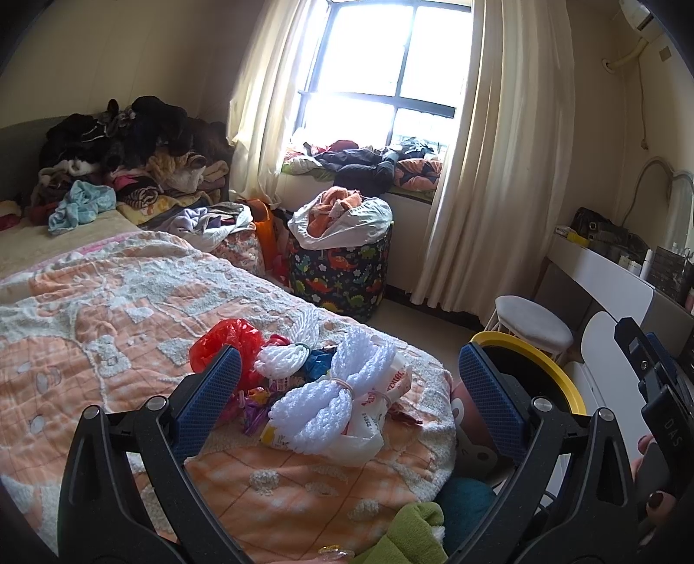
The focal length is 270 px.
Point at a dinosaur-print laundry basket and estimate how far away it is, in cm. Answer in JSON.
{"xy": [343, 280], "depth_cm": 123.9}
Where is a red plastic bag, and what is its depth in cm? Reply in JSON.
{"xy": [237, 333], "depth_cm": 20.8}
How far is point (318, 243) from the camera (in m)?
1.157
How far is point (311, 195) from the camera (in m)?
1.672
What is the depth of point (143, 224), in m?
1.163
